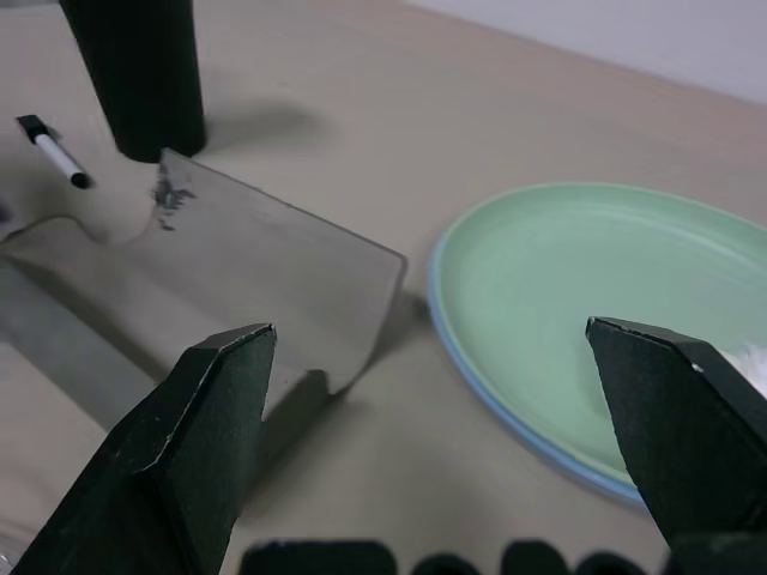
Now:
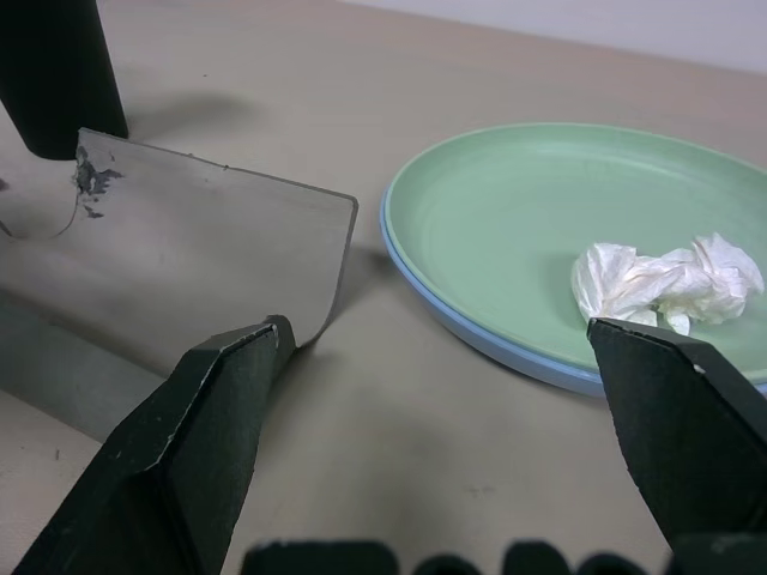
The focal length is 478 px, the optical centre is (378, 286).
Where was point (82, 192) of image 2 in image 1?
[158, 205]
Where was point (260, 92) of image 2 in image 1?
[334, 108]
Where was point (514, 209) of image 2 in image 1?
[566, 270]
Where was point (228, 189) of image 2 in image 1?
[287, 228]
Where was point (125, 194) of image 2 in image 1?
[195, 215]
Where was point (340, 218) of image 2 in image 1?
[388, 273]
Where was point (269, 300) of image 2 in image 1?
[311, 337]
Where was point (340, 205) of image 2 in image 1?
[389, 261]
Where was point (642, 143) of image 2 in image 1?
[713, 218]
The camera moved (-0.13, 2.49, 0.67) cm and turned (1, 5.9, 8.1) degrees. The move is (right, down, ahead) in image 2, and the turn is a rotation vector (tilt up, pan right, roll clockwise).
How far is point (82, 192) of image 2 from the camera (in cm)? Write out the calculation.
Match in image 1: (158, 205)
Lens distortion: small
Without the rotation = (158, 205) rotated by (-1, -5.9, -8.1) degrees = (87, 246)
Shift in y = 246 - 192 = 54 px
Pixels from centre = 246 - 286 = -40 px
Depth = (focal length * move down - pixels from centre * move ahead) / shift = (478 * 2.49 - (-40) * 0.67) / 54 = (1190.22 - (-26.8)) / 54 = 1217.02 / 54 = 22.5 cm
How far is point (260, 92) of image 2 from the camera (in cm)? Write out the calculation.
Match in image 1: (334, 108)
Lens distortion: small
Without the rotation = (334, 108) rotated by (-1, -5.9, -8.1) degrees = (260, 126)
Shift in y = 126 - 92 = 34 px
Pixels from centre = 126 - 286 = -160 px
Depth = (focal length * move down - pixels from centre * move ahead) / shift = (478 * 2.49 - (-160) * 0.67) / 34 = (1190.22 - (-107.2)) / 34 = 1297.42 / 34 = 38.2 cm
